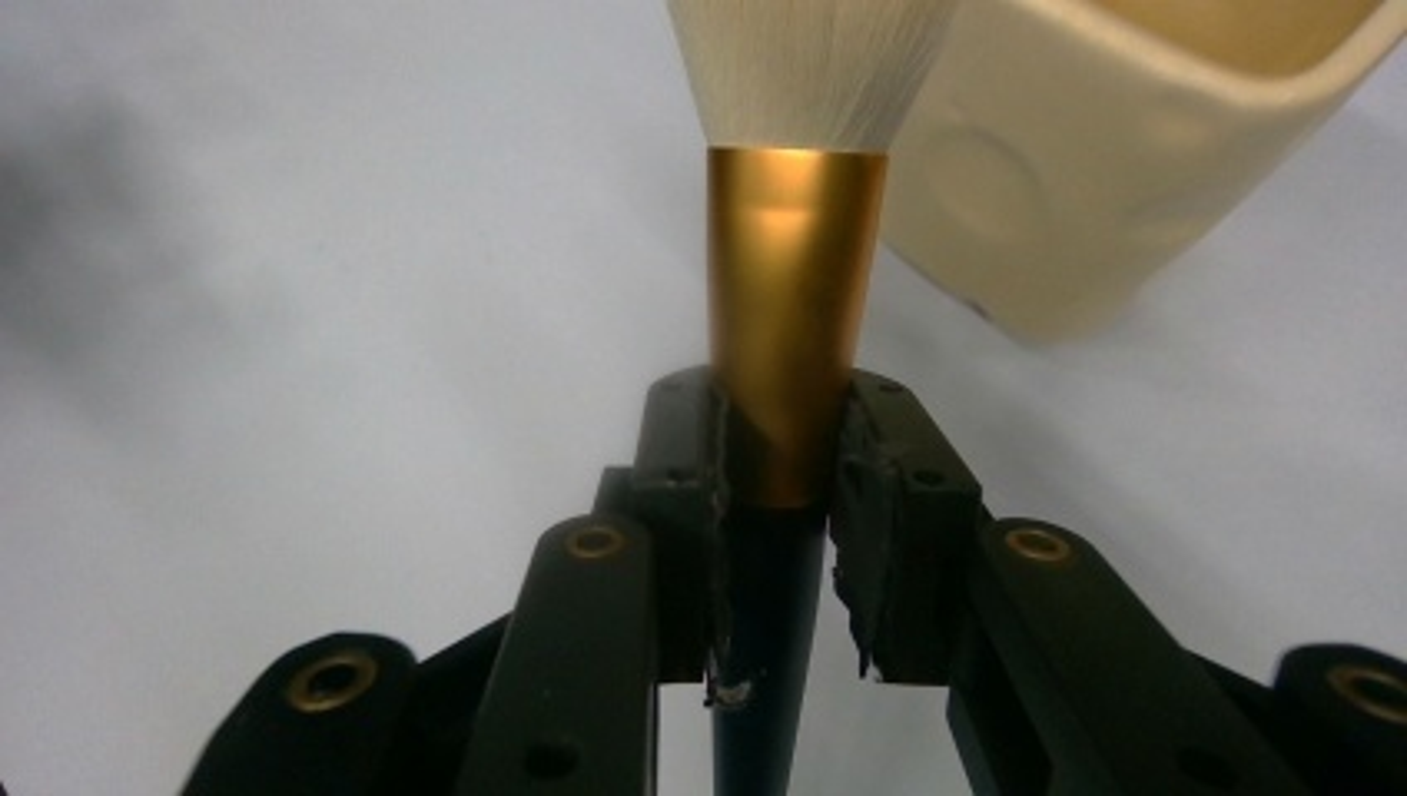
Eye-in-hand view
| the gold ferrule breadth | 1.6 centimeters |
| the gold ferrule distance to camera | 7.2 centimeters |
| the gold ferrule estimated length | 3.9 centimeters |
